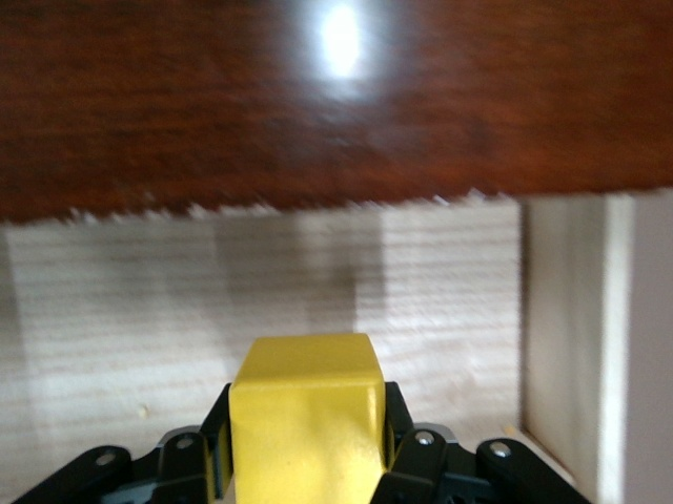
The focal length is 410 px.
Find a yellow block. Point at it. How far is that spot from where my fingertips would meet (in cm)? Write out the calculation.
Where the fingertips would meet: at (312, 401), depth ≈ 16.4 cm
Yellow block: at (307, 394), depth ≈ 12.7 cm
Forward = object depth - fingertip depth = 12.7 - 16.4 = -3.7 cm
Right of the fingertips ≈ 0.1 cm
Down from the fingertips ≈ -1.6 cm
Distance = √(forward² + right² + down²) = √((-3.7)² + 0.1² + (-1.6)²) = 4.0 cm
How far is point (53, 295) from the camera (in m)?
0.177
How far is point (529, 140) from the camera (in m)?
0.103
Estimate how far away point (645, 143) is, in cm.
10.8
